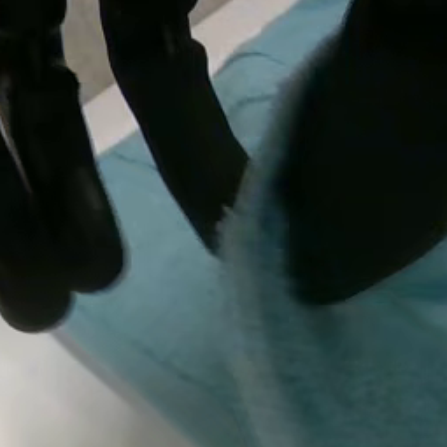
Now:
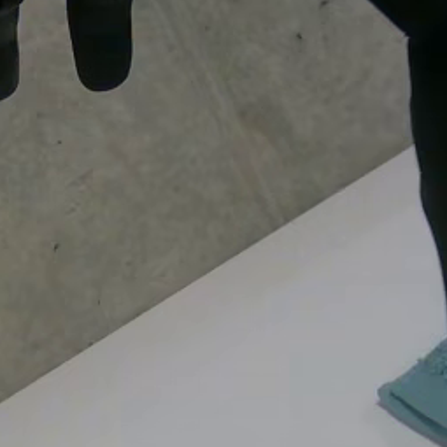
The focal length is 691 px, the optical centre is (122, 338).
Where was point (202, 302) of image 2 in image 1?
[245, 14]
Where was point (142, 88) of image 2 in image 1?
out of view
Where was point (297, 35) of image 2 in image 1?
out of view
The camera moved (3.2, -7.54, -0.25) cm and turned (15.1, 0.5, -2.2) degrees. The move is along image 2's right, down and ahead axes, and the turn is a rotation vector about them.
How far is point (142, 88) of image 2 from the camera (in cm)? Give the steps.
In image 1: out of view, so can't triangulate
Estimated depth ≈ 64.5 cm
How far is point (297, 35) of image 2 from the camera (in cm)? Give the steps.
In image 1: out of view, so can't triangulate
Estimated depth ≈ 66.4 cm
